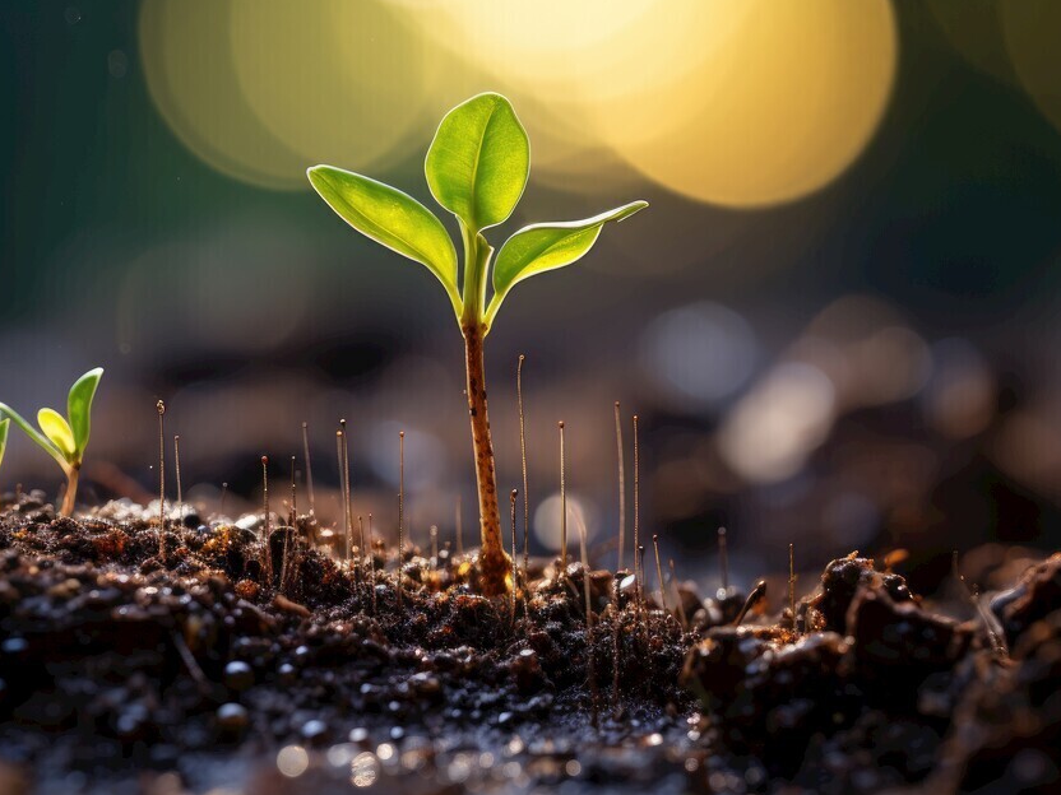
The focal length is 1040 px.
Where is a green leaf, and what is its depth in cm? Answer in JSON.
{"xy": [547, 250], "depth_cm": 13.6}
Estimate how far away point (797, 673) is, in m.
0.099
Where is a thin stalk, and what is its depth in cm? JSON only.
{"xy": [477, 409], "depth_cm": 13.7}
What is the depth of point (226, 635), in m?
0.108
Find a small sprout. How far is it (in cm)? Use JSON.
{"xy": [480, 284], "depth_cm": 13.7}
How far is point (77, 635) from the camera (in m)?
0.102
